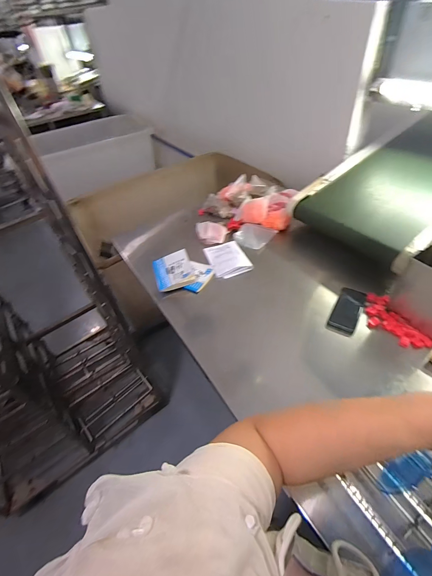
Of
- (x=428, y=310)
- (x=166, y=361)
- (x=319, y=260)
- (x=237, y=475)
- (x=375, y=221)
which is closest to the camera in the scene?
(x=237, y=475)

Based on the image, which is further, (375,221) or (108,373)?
(108,373)

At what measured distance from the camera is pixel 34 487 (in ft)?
4.089

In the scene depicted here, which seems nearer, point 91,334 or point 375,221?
point 375,221

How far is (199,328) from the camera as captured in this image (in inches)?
81.46

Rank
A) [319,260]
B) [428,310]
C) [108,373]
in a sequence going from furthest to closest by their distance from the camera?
[108,373] → [319,260] → [428,310]

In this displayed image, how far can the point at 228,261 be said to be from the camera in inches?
40.96

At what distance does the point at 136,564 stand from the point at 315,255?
1100 mm

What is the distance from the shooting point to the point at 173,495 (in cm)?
20.4

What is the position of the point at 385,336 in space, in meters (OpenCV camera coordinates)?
(0.468, 0.134, 0.783)

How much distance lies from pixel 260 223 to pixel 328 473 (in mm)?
1020

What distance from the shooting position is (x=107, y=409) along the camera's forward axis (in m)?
1.260

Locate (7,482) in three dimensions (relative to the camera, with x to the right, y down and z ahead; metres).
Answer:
(-0.872, 0.817, 1.192)

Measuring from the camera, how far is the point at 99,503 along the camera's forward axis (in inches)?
7.75

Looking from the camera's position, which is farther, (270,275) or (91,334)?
(91,334)

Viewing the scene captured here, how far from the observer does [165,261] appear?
1037 mm

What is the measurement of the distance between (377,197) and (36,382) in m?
1.529

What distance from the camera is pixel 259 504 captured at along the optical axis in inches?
10.15

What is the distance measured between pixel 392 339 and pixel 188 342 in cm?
145.4

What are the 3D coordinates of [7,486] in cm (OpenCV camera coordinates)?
(-86.7, 82.7, 118.5)

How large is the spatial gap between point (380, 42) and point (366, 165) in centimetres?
40.6

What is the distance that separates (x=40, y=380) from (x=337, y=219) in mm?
1379

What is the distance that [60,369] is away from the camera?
4.093ft
